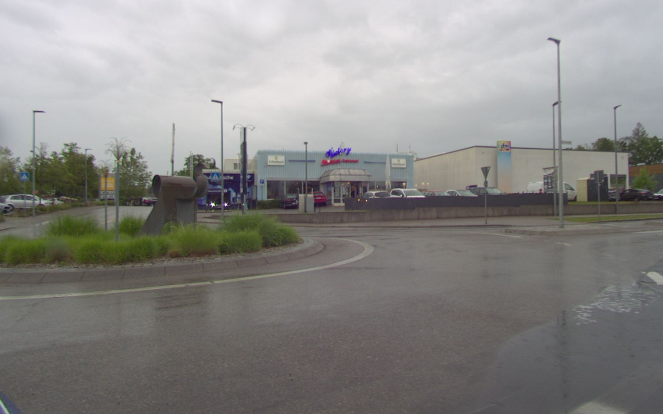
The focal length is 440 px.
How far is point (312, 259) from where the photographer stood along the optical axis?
10.6m

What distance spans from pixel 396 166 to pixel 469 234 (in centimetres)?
3529

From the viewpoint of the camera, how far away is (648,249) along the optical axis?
1112cm

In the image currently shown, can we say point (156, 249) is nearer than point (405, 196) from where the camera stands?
Yes

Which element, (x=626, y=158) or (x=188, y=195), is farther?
(x=626, y=158)

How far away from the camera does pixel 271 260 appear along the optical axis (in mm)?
10500

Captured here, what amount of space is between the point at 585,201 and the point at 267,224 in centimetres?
2866

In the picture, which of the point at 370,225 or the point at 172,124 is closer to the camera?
the point at 172,124

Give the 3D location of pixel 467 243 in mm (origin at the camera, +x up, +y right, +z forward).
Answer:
(-1083, 4177, 13311)

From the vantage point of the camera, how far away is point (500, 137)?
48705 millimetres

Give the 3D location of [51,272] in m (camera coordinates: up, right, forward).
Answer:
(-1.27, -5.62, 9.04)

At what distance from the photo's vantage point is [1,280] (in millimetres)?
8964

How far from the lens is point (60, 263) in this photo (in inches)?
384

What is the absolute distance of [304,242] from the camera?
42.3 feet

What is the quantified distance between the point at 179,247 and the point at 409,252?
5.82 metres

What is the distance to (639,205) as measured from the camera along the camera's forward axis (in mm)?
33245

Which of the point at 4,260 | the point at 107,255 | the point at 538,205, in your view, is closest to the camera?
the point at 107,255

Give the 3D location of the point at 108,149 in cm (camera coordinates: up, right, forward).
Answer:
(137, -551, 1095)

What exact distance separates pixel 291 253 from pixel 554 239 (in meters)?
8.77

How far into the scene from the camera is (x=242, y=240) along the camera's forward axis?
11151 millimetres

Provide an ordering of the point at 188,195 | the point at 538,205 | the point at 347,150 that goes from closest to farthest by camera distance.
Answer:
1. the point at 188,195
2. the point at 538,205
3. the point at 347,150

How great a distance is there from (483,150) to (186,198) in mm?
41725

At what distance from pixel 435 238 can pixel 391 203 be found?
14310 millimetres
